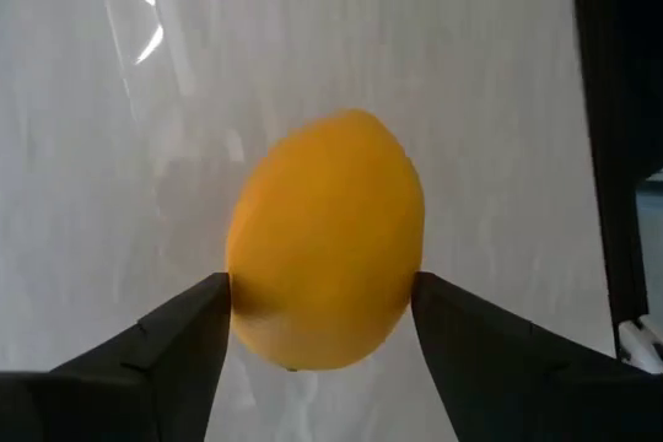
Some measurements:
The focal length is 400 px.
The lone lemon @ [327, 255] sits 1.4 cm from the gripper's fingertips.
